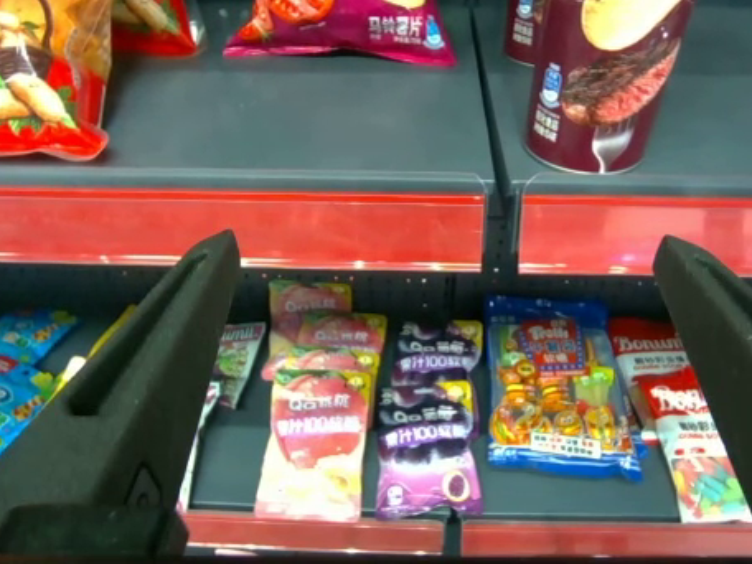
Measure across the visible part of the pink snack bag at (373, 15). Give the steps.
Real size: about 13.1 cm
Endpoints: (253, 10), (441, 18)
Size in the image = sqrt((441 - 253)^2 + (18 - 10)^2) = 188 px
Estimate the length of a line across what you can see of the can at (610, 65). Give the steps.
Real size: about 6.1 cm
Endpoints: (538, 51), (668, 77)
Size in the image = sqrt((668 - 538)^2 + (77 - 51)^2) = 133 px
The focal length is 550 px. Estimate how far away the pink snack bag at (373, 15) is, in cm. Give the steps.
Depth = focal length * real size / size in the image = 550 * 13.1 / 188 = 38.3 cm
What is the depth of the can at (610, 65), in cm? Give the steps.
Depth = focal length * real size / size in the image = 550 * 6.1 / 133 = 25.2 cm
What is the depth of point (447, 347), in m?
0.67
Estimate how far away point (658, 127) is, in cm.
31.9
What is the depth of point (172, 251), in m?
0.28
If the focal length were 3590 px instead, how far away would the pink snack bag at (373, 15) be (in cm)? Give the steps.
Depth = focal length * real size / size in the image = 3590 * 13.1 / 188 = 250.2 cm
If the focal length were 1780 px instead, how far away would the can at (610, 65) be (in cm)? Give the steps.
Depth = focal length * real size / size in the image = 1780 * 6.1 / 133 = 81.6 cm
